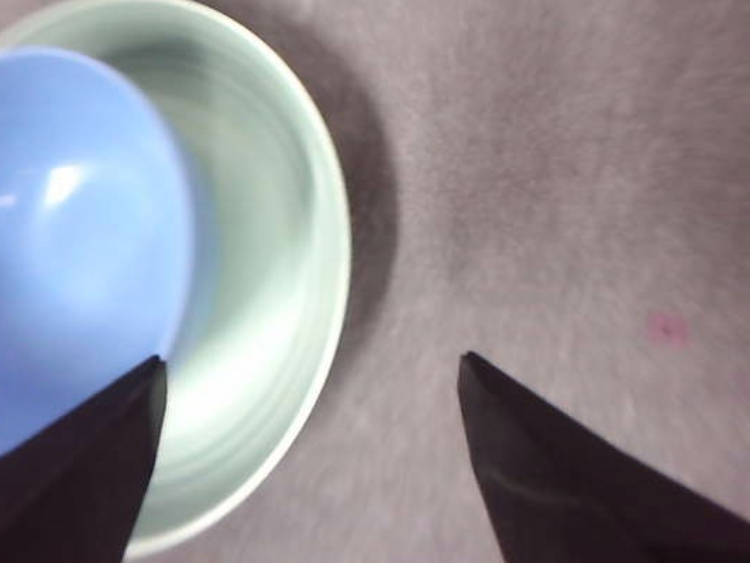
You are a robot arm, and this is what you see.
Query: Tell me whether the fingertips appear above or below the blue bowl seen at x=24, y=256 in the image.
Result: In the image, the fingertips are below the blue bowl seen at x=24, y=256.
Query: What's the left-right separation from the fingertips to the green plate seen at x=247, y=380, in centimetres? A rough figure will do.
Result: For the green plate seen at x=247, y=380: 2cm to the left.
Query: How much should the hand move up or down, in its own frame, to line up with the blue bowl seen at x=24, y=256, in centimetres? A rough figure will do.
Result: For the arm to point straight at the blue bowl seen at x=24, y=256, its up/down shift in the gripper's frame is 4cm down.
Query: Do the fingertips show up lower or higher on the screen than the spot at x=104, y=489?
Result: The fingertips are higher in the shot.
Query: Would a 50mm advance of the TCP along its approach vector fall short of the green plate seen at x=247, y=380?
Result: Yes
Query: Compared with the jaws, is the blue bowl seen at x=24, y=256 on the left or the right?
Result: Should be left.
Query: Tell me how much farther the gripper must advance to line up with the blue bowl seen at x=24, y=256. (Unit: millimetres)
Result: 138mm or so.
